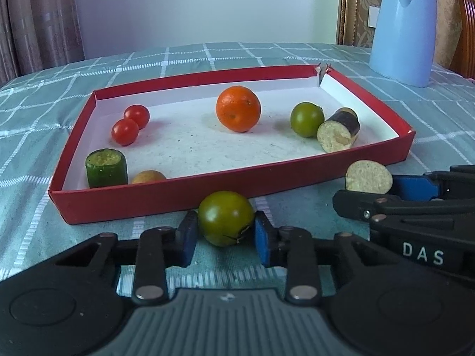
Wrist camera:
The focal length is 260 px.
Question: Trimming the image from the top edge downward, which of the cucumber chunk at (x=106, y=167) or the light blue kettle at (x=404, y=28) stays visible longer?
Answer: the cucumber chunk

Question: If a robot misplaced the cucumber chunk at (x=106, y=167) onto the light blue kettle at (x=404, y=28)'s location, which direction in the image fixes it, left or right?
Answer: left

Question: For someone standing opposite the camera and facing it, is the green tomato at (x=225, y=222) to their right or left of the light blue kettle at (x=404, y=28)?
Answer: right

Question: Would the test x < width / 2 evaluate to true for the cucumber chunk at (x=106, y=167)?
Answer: yes

